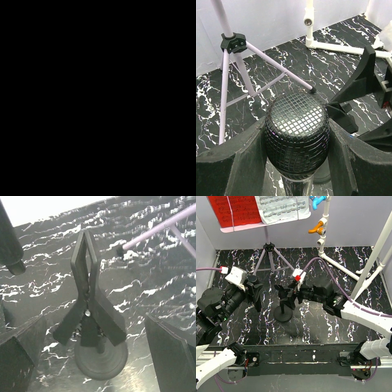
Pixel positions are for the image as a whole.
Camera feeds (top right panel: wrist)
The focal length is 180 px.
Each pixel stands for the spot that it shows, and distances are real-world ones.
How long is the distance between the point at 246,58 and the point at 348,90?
566 millimetres

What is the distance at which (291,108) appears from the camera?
0.382 ft

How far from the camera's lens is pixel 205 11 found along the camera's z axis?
57.6cm

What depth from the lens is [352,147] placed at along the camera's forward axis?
0.080m

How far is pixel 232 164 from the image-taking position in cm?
3.2

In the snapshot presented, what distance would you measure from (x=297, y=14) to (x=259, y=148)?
0.753m

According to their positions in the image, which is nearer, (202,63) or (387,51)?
(202,63)

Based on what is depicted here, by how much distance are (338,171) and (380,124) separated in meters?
0.592

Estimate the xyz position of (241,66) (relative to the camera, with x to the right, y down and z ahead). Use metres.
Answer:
(-0.142, -0.085, 0.488)

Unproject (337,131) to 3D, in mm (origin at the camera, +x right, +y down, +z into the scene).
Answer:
(27, 21, 110)

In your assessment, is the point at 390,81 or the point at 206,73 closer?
the point at 390,81

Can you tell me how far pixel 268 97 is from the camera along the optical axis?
0.634 m

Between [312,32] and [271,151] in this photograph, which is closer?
[271,151]

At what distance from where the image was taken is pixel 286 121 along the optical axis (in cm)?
11.0

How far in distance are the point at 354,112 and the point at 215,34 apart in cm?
56.1

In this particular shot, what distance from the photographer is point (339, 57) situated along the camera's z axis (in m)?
0.742

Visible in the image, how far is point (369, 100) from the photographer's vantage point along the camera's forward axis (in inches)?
23.92

